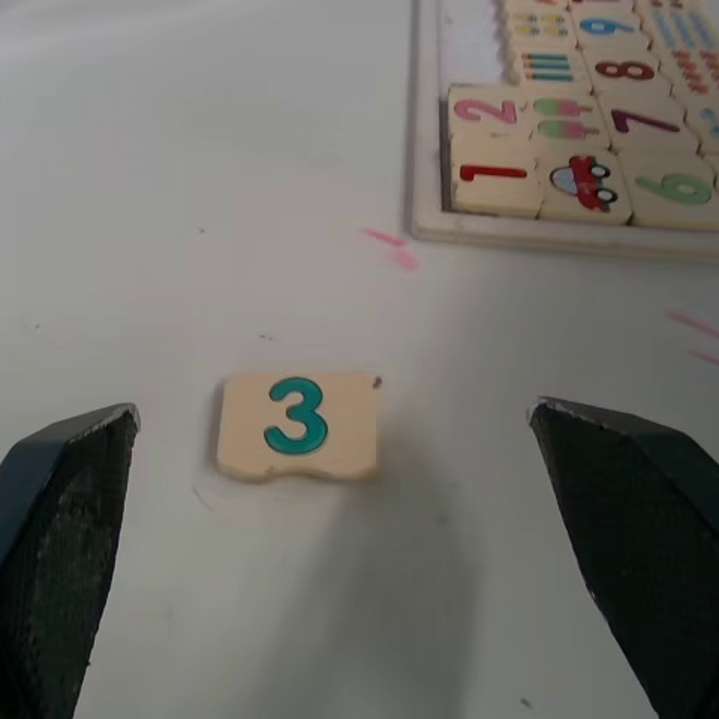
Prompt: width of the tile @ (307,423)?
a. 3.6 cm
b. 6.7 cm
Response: a.

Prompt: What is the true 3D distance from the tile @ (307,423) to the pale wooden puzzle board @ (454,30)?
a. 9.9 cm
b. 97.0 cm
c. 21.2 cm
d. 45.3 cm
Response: c.

